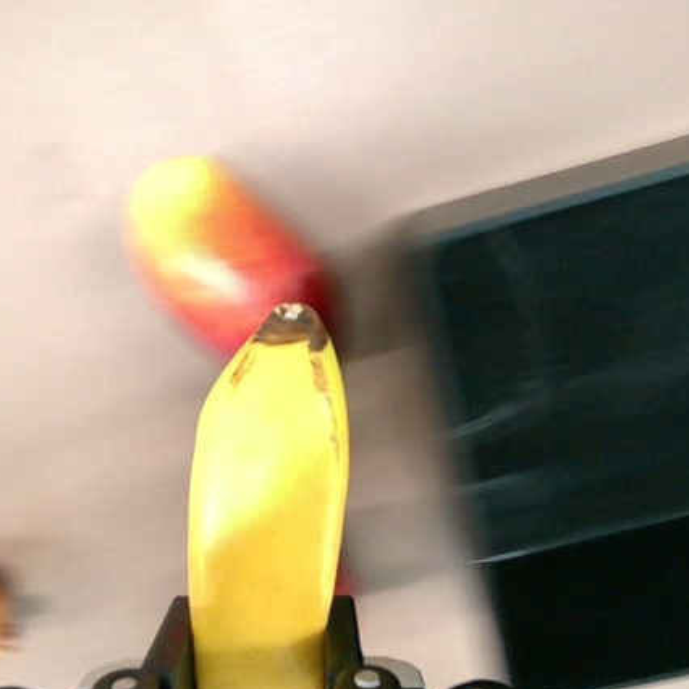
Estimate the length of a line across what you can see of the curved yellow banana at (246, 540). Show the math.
Physical size ≈ 3.4 cm
Opposite edges: (190, 540), (340, 540)
Apparent size = 340 - 190 = 150 px
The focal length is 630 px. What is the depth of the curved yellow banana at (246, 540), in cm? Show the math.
Distance from the camera = focal length · physical size / apparent size = 630 · 3.4 / 150 = 14.3 cm
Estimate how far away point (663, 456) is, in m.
0.365
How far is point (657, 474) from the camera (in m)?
0.370
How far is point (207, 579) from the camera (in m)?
0.140
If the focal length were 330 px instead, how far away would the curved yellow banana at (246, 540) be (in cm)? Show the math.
Distance from the camera = focal length · physical size / apparent size = 330 · 3.4 / 150 = 7.5 cm
